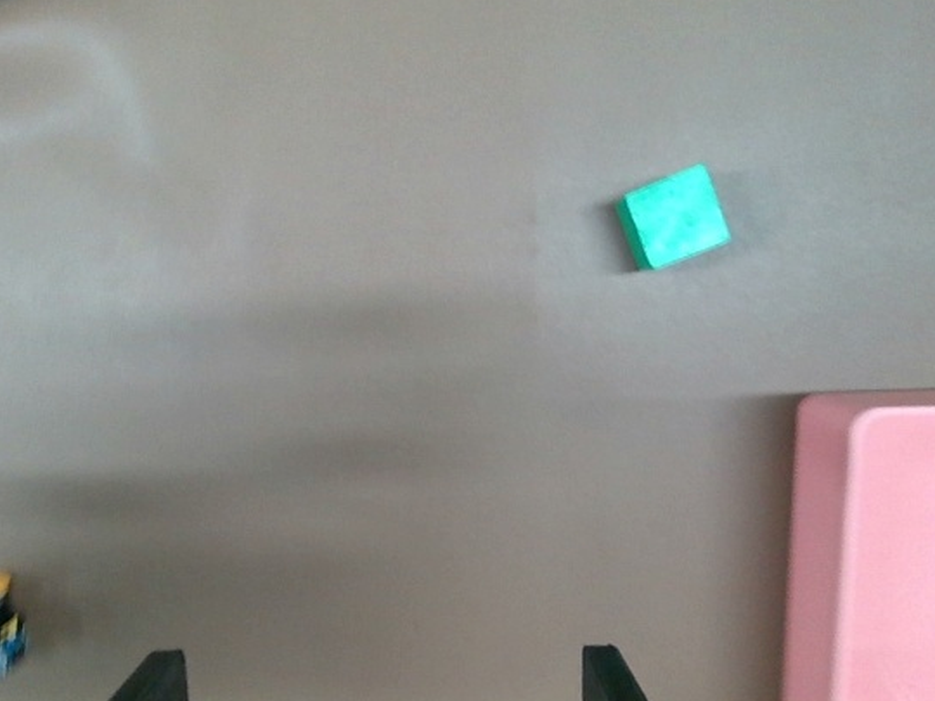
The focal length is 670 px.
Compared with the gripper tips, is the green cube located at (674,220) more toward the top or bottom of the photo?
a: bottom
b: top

b

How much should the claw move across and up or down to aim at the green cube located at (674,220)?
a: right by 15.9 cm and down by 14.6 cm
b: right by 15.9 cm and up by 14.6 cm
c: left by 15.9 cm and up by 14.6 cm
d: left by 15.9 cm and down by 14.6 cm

b

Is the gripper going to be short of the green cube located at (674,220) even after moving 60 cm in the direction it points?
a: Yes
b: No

b

